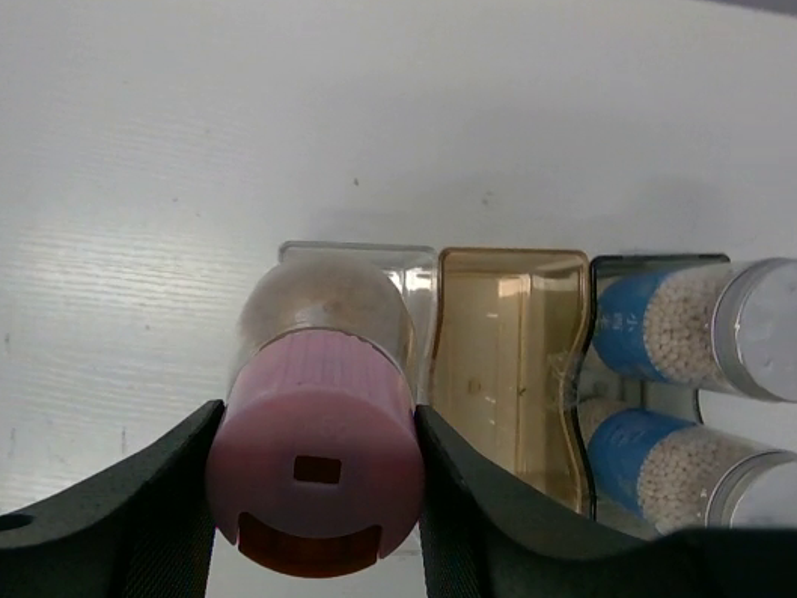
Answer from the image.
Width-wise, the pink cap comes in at 41 mm.
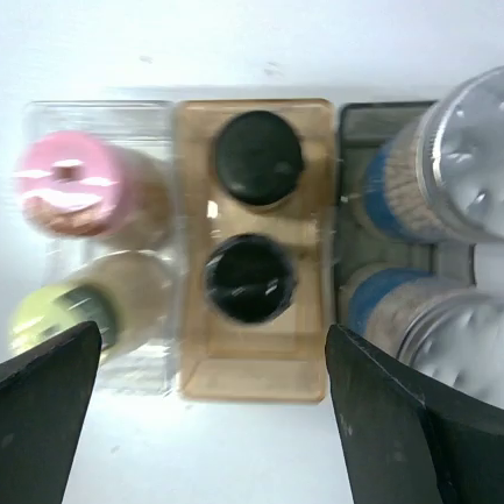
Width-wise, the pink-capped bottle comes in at 41 mm.
